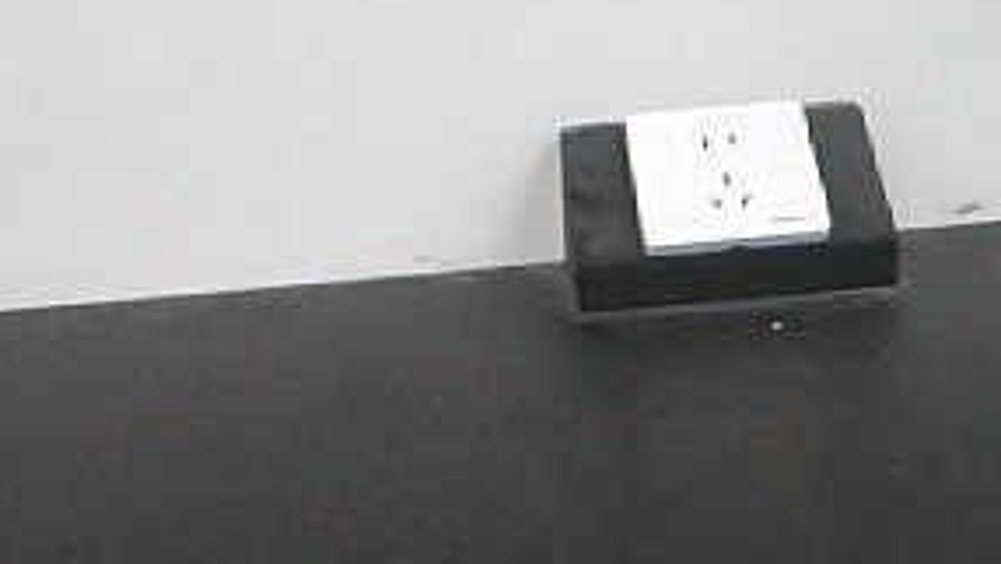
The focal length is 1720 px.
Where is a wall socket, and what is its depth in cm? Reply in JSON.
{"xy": [722, 173], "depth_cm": 80.4}
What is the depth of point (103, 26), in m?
0.819
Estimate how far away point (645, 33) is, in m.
0.830
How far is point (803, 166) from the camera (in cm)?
80.6
